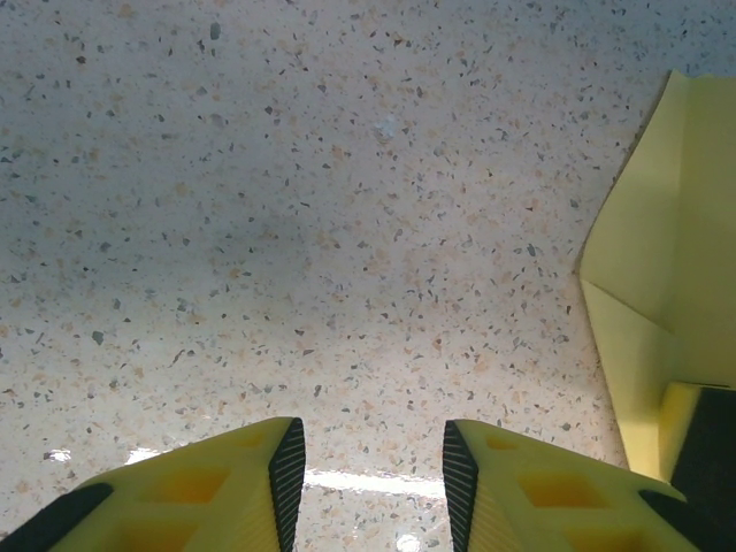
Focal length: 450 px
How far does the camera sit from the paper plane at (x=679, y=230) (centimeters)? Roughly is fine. 19cm
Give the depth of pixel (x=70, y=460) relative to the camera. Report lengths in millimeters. 142mm
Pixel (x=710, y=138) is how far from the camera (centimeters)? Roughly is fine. 19cm
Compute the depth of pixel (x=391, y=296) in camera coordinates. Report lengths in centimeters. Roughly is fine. 16cm
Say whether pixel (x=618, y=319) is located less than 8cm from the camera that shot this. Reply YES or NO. NO
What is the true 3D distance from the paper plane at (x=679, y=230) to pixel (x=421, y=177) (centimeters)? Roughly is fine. 12cm
